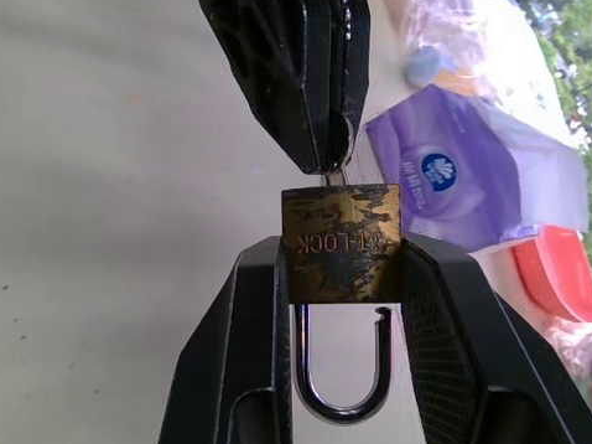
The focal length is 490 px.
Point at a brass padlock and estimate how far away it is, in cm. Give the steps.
Position in the image: (342, 232)
Opposite edges: (340, 186), (343, 302)
Size in pixels = √((343 − 340)² + (302 − 186)²) = 116 px
Real size ≈ 2.3 cm
Depth = focal length × real size / size in pixels = 490 × 2.3 / 116 = 9.7 cm
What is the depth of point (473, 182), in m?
0.290
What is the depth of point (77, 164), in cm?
18.7
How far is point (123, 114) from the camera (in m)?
0.212
